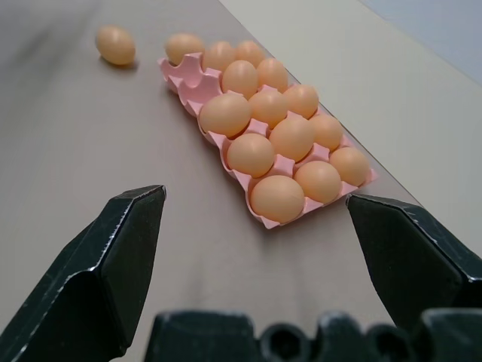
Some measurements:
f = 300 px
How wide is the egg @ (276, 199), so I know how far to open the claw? roughly 4.2 centimetres
